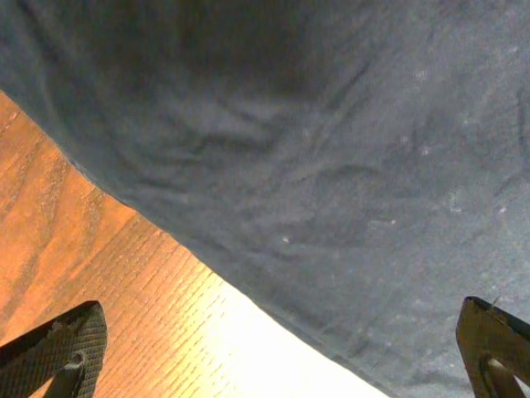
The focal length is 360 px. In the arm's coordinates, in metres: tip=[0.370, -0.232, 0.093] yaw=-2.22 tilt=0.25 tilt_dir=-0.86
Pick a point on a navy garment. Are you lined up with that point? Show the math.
Navy garment: pixel (373, 147)
Going straight down, the gripper lands at: (269, 230)
Gap right in the picture ≈ 0.052 m
Gap up in the picture ≈ 0.043 m
Picture right, in the arm's axes = (cos(yaw), sin(yaw)) = (cos(-2.22), sin(-2.22)) = (-0.605, -0.797)
Picture up, in the arm's axes = (-sin(yaw), cos(yaw)) = (0.797, -0.605)
Move = gap right × picture right + gap up × picture up = 0.052 × (-0.605, -0.797) + 0.043 × (0.797, -0.605) = (0.003, -0.067) m
New position = tip + move = (0.370, -0.232) + (0.003, -0.067) = (0.373, -0.299) m
Distance to move = √(0.003² + (-0.067)²) = 0.067 m
Lined up (within 0.02 m)? 0.067 ≥ 0.02, so no
